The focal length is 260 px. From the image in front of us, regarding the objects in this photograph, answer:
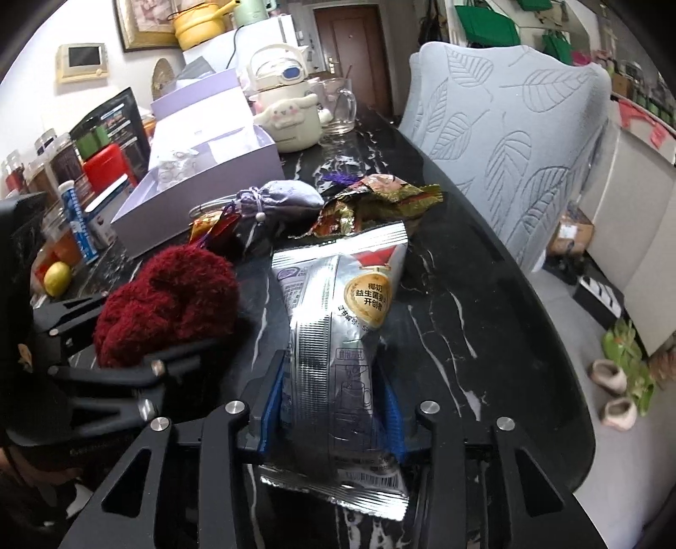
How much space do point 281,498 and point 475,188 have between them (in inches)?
16.83

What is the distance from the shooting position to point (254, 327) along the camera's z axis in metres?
0.160

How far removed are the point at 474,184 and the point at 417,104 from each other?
28.4cm

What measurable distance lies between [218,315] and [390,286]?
0.098 metres

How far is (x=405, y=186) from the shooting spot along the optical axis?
0.464ft

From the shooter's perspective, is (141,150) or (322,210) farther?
(141,150)

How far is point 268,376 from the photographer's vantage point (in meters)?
0.093

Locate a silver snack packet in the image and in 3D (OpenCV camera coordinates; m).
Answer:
(338,320), at (0.002, 0.011, 0.084)

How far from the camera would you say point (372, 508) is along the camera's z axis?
0.248 feet

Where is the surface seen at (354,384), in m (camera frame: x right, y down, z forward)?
(0.007, 0.030, 0.077)

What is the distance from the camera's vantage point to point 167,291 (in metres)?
0.122

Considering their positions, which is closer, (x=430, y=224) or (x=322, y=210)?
(x=322, y=210)

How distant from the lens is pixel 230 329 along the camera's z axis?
0.149 metres

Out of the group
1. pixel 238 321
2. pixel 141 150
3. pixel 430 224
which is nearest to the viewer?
pixel 238 321

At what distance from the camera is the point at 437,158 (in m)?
0.420

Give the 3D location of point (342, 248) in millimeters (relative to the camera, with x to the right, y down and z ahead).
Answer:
(4, -18, 115)

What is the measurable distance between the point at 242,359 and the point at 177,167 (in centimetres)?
36.8

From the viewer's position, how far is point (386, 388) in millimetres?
82
